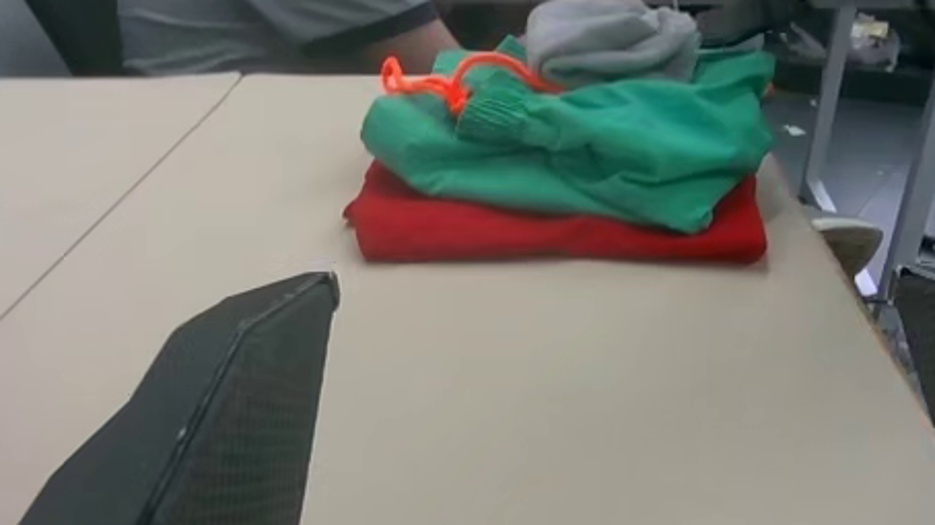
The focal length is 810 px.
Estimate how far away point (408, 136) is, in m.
0.42
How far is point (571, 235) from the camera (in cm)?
40.8
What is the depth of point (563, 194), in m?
0.42
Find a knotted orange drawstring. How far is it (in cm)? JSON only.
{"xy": [449, 87], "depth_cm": 45.4}
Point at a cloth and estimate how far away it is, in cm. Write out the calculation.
Position in the image: (581, 40)
Edge pixels: (526, 42), (699, 42)
Apparent size = 699 − 526 = 173 px
Physical size ≈ 10.3 cm
Distance from the camera = focal length × physical size / apparent size = 810 × 10.3 / 173 = 48.2 cm
